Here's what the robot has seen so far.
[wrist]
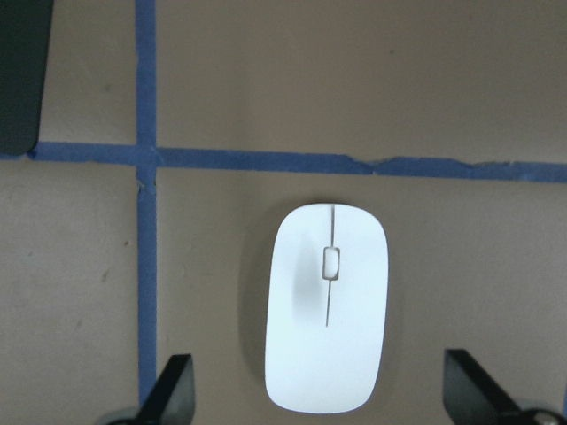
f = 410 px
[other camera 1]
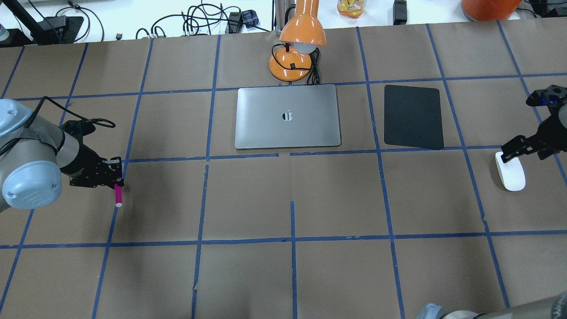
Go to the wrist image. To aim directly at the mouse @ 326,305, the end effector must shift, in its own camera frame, up.
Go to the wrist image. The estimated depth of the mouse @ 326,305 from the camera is 197 mm.
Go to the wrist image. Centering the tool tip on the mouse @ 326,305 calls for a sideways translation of 7 mm to the right.
